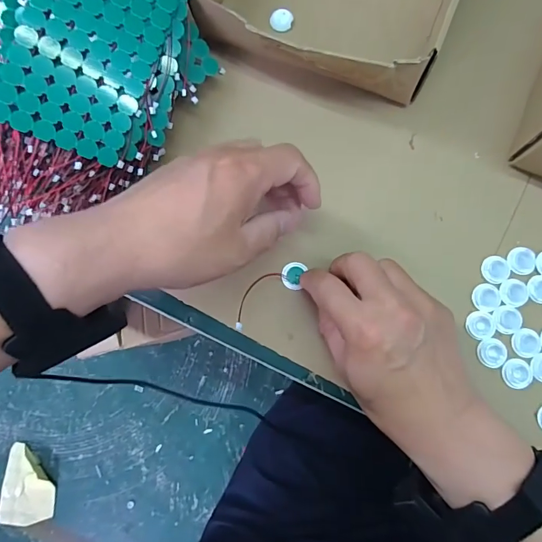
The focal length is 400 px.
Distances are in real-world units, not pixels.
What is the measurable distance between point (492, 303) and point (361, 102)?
210 mm

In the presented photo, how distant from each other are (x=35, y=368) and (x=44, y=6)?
0.249 metres

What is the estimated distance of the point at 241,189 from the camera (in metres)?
0.238

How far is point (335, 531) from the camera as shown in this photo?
405 millimetres

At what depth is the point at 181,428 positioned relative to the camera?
1038mm

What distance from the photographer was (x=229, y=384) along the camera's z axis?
104.1cm

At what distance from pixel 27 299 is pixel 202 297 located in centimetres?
14.9

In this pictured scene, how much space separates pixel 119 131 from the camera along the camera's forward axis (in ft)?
1.006

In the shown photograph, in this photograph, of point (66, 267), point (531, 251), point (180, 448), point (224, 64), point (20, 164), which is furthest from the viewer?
point (180, 448)

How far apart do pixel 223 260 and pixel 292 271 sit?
0.335 ft

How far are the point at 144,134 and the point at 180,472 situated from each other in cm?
93.6

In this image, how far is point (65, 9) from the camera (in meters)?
0.286

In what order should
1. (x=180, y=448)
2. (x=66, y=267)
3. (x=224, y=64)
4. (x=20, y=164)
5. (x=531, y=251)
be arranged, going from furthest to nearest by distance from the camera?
(x=180, y=448) → (x=224, y=64) → (x=531, y=251) → (x=20, y=164) → (x=66, y=267)

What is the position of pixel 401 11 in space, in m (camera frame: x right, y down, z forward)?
(0.118, -0.236, 0.359)

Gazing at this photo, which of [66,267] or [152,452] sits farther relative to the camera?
[152,452]

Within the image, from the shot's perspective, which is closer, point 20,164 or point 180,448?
point 20,164

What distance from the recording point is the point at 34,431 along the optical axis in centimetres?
104.2

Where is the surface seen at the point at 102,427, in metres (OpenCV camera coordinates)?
(-0.425, 0.392, 1.039)

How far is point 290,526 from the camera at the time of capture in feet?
1.367

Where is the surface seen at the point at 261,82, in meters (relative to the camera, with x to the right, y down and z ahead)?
(-0.009, -0.177, 0.374)

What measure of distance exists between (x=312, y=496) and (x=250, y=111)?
39.0cm

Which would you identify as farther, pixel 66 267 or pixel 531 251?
pixel 531 251

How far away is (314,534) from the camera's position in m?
0.409
